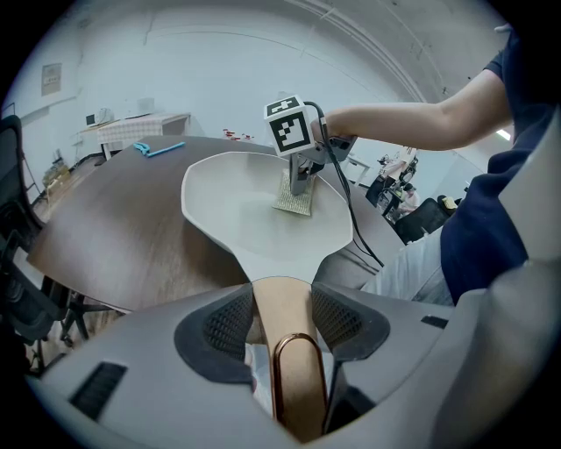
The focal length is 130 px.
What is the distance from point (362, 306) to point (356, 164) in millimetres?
2607

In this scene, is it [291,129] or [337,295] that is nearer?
[337,295]

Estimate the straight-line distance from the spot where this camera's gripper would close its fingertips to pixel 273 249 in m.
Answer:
0.13

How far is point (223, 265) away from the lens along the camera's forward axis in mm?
193

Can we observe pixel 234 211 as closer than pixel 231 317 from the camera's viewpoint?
No

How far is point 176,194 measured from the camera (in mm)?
268

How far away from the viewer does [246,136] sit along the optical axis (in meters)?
2.10

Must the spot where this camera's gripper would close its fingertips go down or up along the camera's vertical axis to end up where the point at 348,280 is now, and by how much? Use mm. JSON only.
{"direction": "down", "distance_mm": 64}

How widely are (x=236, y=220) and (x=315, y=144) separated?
20.2 cm

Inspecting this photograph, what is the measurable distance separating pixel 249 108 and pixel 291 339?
2.77 metres

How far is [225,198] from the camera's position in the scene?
28.0 cm

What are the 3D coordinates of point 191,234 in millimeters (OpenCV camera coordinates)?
(-162, 25, 211)

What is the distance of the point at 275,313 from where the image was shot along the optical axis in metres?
0.10

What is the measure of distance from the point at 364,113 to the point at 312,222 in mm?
235

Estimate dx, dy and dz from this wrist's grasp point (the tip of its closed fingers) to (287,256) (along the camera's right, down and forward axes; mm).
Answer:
(4, 12, 127)

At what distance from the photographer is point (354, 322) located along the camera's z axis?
0.201 feet

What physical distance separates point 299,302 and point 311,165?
230mm

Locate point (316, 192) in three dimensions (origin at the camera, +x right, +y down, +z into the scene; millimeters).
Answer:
(85, -68, 308)

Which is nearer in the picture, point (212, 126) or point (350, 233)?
point (350, 233)

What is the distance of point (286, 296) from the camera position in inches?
4.44

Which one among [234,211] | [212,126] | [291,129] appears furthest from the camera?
[212,126]

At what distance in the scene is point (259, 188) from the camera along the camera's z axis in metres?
0.34

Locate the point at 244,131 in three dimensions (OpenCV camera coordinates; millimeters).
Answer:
(-685, -1637, 2122)

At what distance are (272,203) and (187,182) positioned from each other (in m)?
0.20

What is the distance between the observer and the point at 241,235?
0.789 ft

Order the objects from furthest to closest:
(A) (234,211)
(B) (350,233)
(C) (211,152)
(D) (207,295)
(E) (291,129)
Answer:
(C) (211,152), (A) (234,211), (B) (350,233), (E) (291,129), (D) (207,295)

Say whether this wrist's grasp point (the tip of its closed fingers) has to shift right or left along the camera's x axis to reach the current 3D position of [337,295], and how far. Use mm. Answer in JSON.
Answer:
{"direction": "right", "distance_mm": 32}
